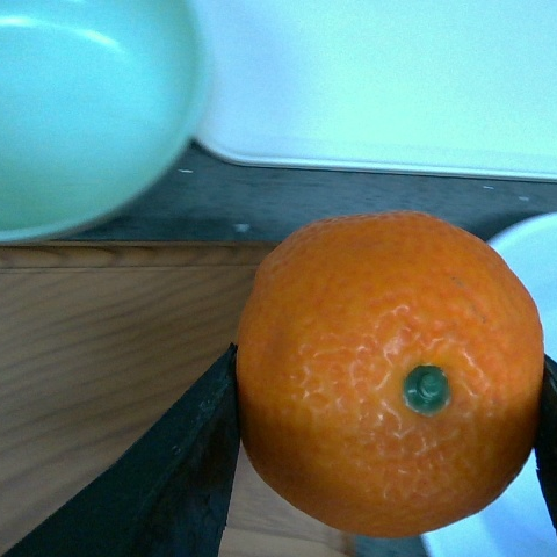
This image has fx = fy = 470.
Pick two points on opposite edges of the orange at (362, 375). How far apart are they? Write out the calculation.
True size: about 5.9 cm
Edges: (237, 375), (542, 375)
Apparent size = 542 - 237 = 305 px
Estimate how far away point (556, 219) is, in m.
0.232
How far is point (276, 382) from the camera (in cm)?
8.2
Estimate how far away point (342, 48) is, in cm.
24.6
